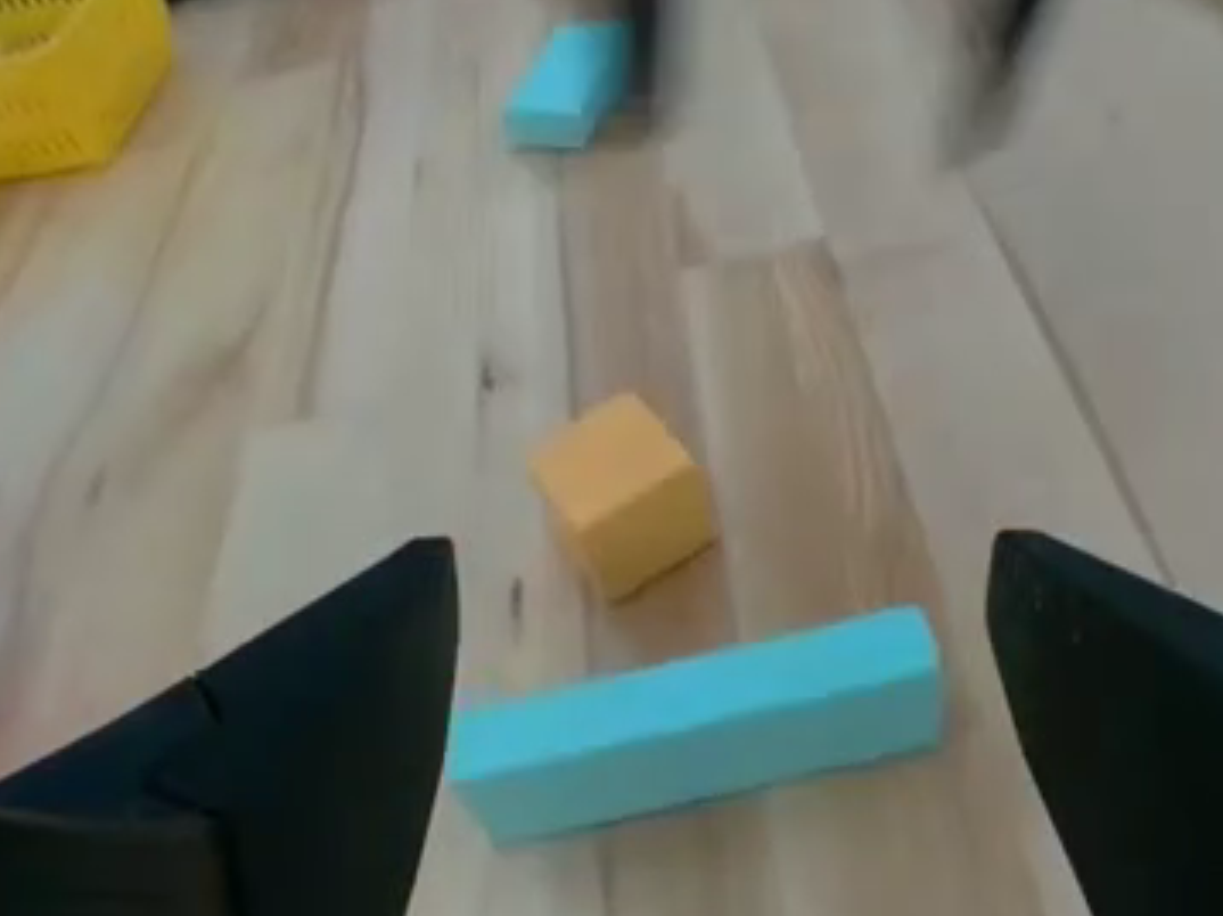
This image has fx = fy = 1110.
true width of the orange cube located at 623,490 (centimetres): 3.4
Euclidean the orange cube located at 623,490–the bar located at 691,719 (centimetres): 5.6
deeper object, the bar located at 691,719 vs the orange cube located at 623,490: orange cube
